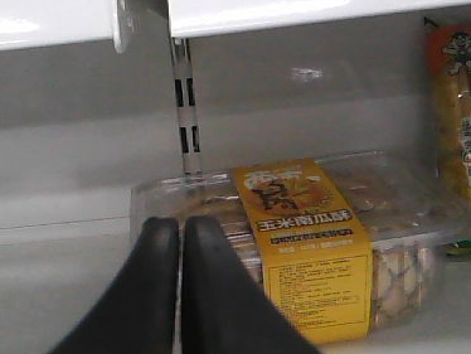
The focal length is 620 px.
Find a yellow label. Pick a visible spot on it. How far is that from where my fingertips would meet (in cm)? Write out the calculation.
Where the fingertips would meet: pixel (182, 264), depth ≈ 12.0 cm
Yellow label: pixel (312, 241), depth ≈ 41.0 cm
Forward = object depth - fingertip depth = 41.0 - 12.0 = 29.0 cm
Right of the fingertips ≈ 8.5 cm
Down from the fingertips ≈ 5.7 cm
Total distance = √(forward² + right² + down²) = √(29.0² + 8.5² + 5.7²) = 30.8 cm
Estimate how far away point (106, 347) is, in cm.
7.4
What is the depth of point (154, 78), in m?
0.587
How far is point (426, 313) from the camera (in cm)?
45.8
